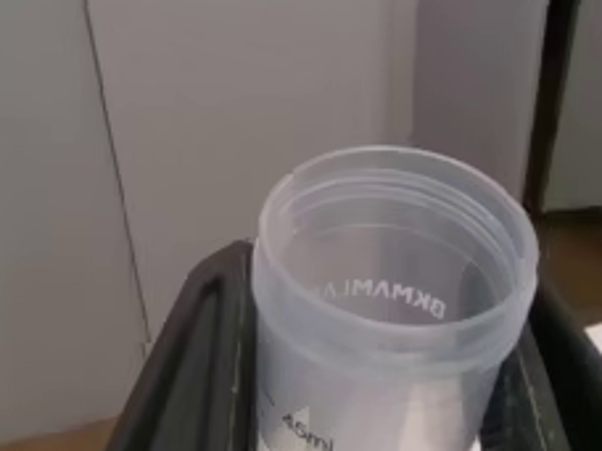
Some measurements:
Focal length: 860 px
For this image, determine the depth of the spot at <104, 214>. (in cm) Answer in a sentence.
From the viewpoint of this photo, the spot at <104, 214> is 125.7 cm away.
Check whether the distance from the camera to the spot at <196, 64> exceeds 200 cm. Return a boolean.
False
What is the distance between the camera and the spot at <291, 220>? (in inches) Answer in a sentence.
Along the camera's viewing axis, the spot at <291, 220> is 4.4 in out.
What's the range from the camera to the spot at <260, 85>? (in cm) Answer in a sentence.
Seen from the camera, the spot at <260, 85> lies at a depth of 106.6 cm.
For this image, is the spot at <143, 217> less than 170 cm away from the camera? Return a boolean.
True
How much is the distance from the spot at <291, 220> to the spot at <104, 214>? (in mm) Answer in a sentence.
Taking depth into account, the spot at <291, 220> and the spot at <104, 214> are 1181 mm apart.
